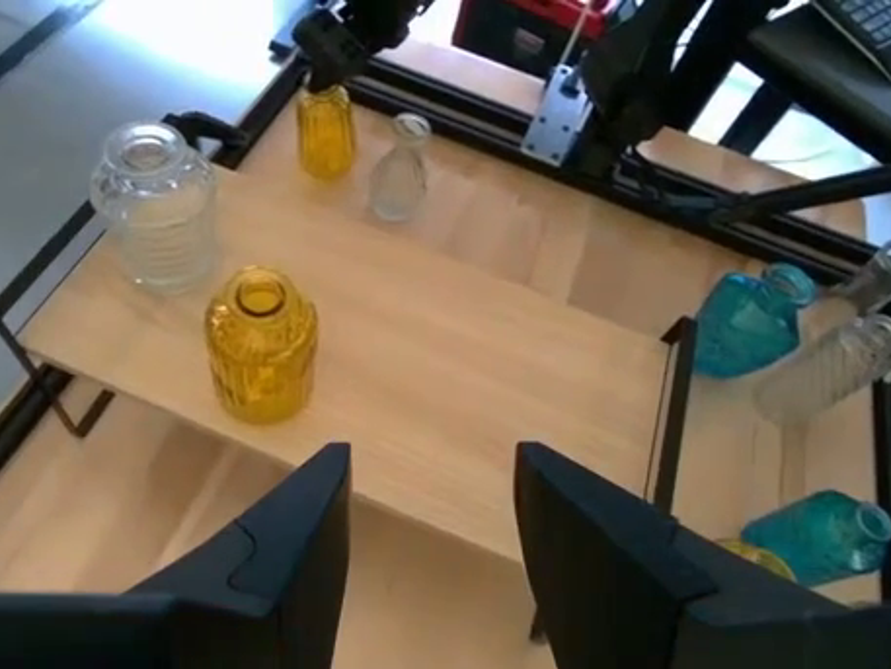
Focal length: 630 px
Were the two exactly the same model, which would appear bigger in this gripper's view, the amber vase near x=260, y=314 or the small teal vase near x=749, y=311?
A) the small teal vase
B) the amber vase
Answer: B
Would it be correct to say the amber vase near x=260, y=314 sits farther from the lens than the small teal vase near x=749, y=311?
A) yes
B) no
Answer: B
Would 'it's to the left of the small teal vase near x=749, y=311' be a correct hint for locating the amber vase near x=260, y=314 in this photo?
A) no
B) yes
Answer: B
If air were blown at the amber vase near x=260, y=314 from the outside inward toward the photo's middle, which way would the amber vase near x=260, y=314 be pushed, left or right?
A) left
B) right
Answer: B
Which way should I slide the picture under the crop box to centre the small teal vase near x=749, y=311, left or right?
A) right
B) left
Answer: B
